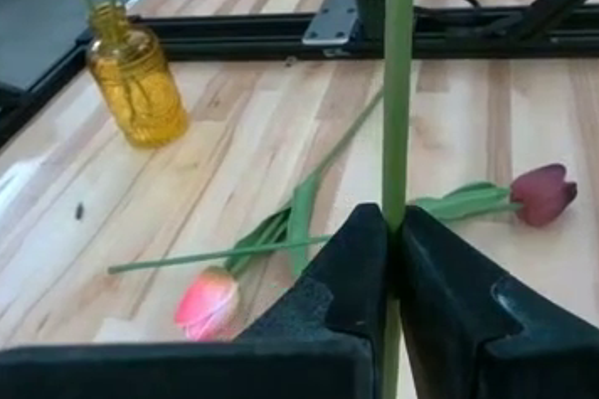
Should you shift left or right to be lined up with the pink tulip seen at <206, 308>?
That's left.

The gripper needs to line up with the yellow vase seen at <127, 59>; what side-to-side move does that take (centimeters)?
From here, 19.4cm to the left.

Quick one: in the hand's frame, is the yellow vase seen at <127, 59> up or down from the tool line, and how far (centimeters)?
The TCP, moving up or down in the gripper frame to center on the yellow vase seen at <127, 59>, needs to go 4.0cm down.

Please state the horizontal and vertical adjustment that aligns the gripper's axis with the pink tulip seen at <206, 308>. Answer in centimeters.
To center the pink tulip seen at <206, 308> on the tool axis, the gripper moves 9.2cm to the left and 15.3cm down.

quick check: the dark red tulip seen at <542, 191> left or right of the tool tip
For the dark red tulip seen at <542, 191>, it's right.

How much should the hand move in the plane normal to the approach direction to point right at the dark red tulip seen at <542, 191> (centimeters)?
In the gripper's own frame, pointing the fingers straight at the dark red tulip seen at <542, 191> calls for a shift of 12.3cm to the right and 10.1cm down.

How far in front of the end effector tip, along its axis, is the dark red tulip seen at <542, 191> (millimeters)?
It's 232mm.

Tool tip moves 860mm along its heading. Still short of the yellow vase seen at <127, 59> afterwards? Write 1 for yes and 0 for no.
0

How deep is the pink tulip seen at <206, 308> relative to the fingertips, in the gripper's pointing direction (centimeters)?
17.7cm from the fingertips.

